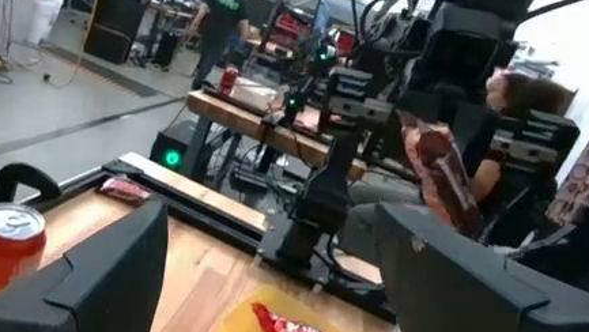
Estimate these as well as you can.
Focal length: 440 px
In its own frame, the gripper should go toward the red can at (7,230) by 213 millimeters to the left and 146 millimeters down.
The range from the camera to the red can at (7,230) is 389 millimeters.
